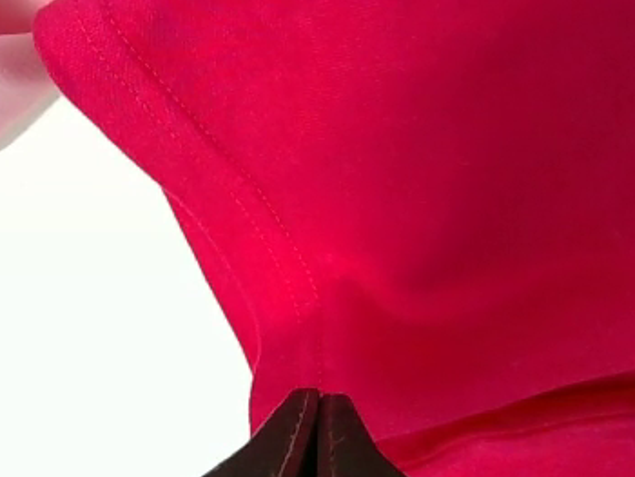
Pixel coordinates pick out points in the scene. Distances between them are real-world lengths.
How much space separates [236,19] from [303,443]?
89 millimetres

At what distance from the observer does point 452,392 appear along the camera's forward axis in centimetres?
17.5

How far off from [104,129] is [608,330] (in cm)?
12.3

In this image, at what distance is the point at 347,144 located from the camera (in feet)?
0.526

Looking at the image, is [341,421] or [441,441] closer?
[341,421]

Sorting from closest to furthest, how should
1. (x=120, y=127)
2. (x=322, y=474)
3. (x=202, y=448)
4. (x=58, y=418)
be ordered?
(x=322, y=474), (x=120, y=127), (x=202, y=448), (x=58, y=418)

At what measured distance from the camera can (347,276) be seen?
176 millimetres

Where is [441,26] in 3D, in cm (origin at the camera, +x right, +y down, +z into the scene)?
(2.4, -4.1, 14.2)

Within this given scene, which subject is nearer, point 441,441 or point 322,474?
point 322,474

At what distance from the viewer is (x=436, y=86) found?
0.149 metres

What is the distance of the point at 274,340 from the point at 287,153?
2.01 inches

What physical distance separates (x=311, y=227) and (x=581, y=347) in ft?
0.229

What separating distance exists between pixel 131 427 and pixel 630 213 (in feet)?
0.611

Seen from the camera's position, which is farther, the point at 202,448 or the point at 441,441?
the point at 202,448

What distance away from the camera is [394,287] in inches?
6.83

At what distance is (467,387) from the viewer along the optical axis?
0.173 meters

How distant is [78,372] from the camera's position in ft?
0.819

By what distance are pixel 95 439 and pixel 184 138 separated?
0.497 feet

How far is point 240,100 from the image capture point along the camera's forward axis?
0.528ft

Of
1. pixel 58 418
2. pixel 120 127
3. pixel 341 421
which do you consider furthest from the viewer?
pixel 58 418

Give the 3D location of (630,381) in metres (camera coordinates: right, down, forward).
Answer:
(0.077, 0.035, 0.167)

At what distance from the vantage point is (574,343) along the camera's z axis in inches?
6.36

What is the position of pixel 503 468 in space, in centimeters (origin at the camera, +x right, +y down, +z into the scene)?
(5.0, 6.2, 18.5)
